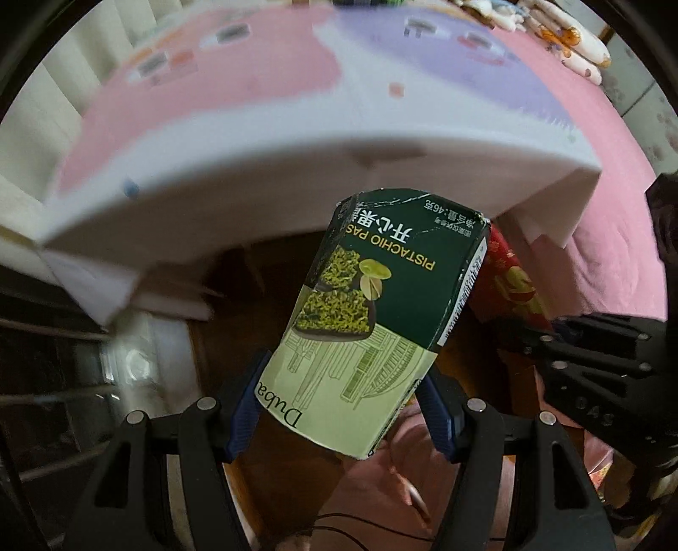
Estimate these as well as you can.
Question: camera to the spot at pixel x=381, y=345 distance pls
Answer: 8.1 centimetres

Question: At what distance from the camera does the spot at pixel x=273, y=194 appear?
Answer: 19.6 centimetres

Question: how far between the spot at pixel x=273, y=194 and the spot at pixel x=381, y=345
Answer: 16.1 centimetres

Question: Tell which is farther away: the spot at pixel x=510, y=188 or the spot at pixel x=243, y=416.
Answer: The spot at pixel x=510, y=188

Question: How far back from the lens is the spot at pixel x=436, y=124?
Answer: 16.0 centimetres

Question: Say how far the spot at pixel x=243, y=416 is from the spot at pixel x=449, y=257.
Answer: 8.6 centimetres

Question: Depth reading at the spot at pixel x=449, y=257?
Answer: 7.9 centimetres

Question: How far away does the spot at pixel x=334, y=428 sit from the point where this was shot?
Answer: 8.0 centimetres

